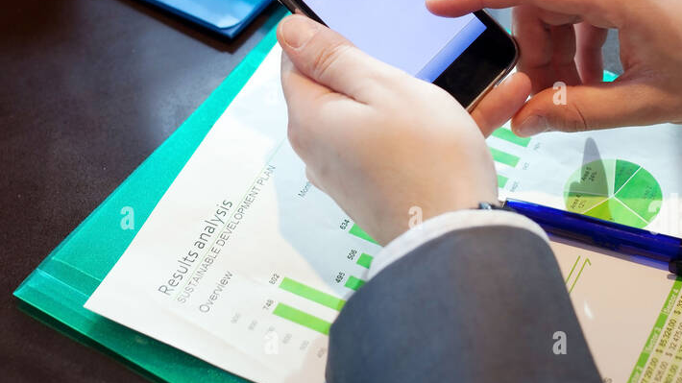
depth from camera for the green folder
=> 18.9 inches.
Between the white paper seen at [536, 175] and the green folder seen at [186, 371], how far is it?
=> 5.6 inches.
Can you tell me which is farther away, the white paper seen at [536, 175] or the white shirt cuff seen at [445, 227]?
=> The white paper.
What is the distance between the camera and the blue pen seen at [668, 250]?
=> 19.5 inches.
